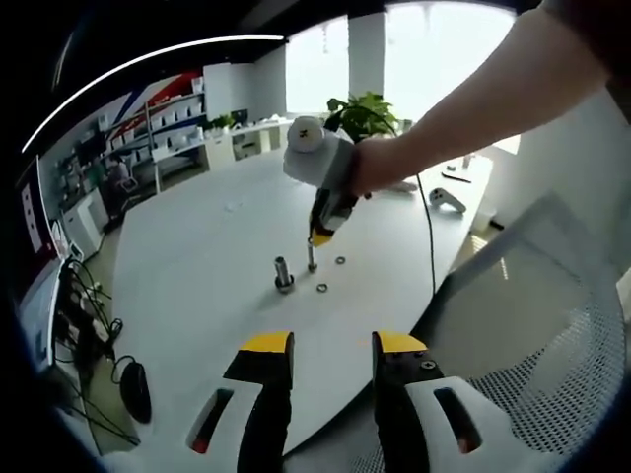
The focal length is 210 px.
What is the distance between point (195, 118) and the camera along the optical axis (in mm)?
3600

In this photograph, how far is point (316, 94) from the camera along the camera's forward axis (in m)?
3.09

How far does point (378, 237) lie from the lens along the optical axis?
476 millimetres

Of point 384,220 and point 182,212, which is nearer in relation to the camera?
point 384,220

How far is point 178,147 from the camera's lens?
2194mm

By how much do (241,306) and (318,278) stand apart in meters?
0.15

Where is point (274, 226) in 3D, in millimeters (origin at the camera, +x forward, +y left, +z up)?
(522, 142, 40)

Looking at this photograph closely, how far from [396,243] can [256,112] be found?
563.2 centimetres

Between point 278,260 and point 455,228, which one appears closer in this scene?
point 278,260

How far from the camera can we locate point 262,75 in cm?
370.0

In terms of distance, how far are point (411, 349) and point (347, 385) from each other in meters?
0.20

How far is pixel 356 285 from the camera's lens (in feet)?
1.21

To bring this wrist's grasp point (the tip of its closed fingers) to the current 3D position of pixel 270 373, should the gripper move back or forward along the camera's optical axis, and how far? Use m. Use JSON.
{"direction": "back", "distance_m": 0.057}

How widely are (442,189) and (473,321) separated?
43.7 cm

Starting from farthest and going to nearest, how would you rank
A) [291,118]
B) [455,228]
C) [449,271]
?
1. [291,118]
2. [455,228]
3. [449,271]

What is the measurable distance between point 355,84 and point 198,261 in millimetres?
2936

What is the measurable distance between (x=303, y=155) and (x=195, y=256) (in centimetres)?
38.9

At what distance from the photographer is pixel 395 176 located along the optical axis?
0.22 meters

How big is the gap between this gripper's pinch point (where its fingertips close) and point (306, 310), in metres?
0.21

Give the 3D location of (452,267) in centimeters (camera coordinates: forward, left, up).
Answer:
(39.5, -26.3, -5.5)

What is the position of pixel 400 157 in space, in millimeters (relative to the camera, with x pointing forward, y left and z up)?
(201, -75, 90)

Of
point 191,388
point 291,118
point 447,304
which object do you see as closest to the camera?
point 191,388

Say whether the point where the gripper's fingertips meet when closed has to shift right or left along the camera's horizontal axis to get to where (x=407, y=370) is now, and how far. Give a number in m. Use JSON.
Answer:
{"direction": "right", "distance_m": 0.035}

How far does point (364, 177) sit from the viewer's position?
23.3cm

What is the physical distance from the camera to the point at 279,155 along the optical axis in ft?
3.65

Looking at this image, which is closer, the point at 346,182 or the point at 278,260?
the point at 346,182

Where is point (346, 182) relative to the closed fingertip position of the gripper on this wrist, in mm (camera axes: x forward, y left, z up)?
(117, -22, 121)
